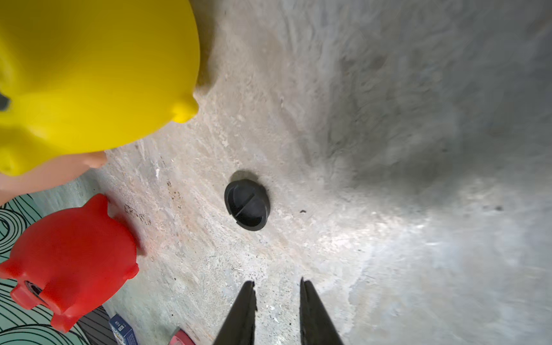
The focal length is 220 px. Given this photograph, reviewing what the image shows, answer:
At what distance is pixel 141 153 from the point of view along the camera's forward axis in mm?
210

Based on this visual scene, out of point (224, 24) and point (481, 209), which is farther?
point (224, 24)

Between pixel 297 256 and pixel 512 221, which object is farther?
pixel 297 256

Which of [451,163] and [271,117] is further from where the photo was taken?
[271,117]

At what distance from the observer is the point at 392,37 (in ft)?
0.294

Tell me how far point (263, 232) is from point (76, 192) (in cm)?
34.7

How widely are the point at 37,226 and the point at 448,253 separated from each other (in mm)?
361

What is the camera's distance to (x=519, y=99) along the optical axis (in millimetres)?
79

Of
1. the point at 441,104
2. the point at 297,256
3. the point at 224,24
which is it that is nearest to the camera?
the point at 441,104

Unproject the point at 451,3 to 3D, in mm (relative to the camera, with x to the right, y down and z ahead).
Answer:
(63, -57, 78)

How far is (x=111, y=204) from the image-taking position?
0.286 metres

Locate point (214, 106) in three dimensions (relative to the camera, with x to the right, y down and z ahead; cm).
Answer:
(-4.2, -4.2, 14.7)

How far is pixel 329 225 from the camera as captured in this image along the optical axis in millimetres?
136

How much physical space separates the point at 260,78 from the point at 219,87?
3.2cm

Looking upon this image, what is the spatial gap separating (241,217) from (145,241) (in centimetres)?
18.3

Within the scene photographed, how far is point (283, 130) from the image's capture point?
128 mm

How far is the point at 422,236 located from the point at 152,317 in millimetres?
404

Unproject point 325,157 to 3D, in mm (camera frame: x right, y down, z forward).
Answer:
(27, -8, 122)

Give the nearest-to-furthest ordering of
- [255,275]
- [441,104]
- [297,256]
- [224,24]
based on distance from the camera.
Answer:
[441,104], [224,24], [297,256], [255,275]

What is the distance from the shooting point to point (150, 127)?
0.357 ft

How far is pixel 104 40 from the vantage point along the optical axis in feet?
0.254

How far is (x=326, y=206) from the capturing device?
132 mm

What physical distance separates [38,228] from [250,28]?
0.960ft
